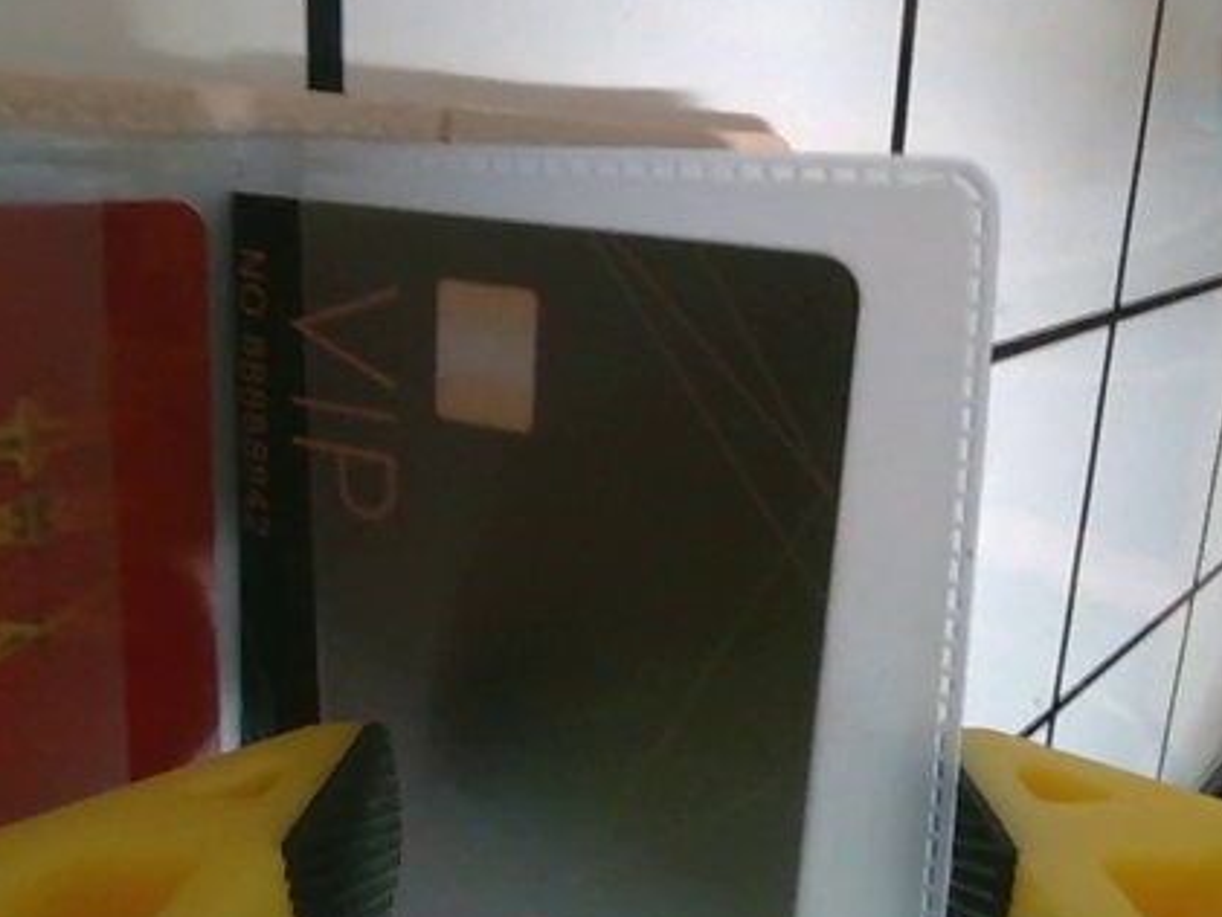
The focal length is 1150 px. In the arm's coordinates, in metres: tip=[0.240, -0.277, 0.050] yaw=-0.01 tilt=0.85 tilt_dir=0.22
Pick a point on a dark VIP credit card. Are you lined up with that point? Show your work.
Dark VIP credit card: at (587, 532)
Where the gripper would land if it went straight down: (653, 778)
Gap right in the image ≈ -0.007 m
Gap up in the image ≈ 0.024 m
Image right, in the arm's axes = (cos(yaw), sin(yaw)) = (cos(-0.01), sin(-0.01)) = (1.000, -0.010)
Image up, in the arm's axes = (-sin(yaw), cos(yaw)) = (0.010, 1.000)
Move = gap right * image right + gap up * image up = -0.007 * (1.000, -0.010) + 0.024 * (0.010, 1.000) = (-0.007, 0.024) m
Target = tip + move = (0.240, -0.277) + (-0.007, 0.024) = (0.233, -0.253) m
Distance to move = sqrt((-0.007)^2 + 0.024^2) = 0.025 m
Lined up (within 0.02 m)? 0.025 >= 0.02, so no
